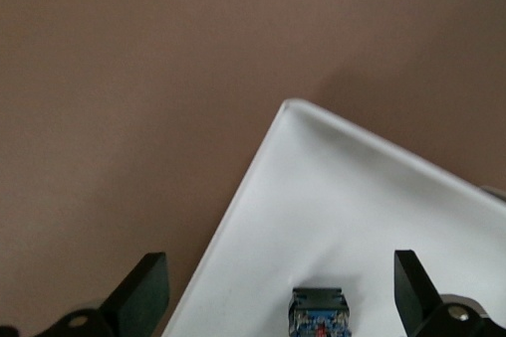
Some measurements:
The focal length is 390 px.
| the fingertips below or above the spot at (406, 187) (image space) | below |
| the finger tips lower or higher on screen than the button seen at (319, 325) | higher |
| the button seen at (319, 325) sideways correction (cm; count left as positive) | -2.1 |
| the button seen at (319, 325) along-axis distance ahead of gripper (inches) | 3.8 |
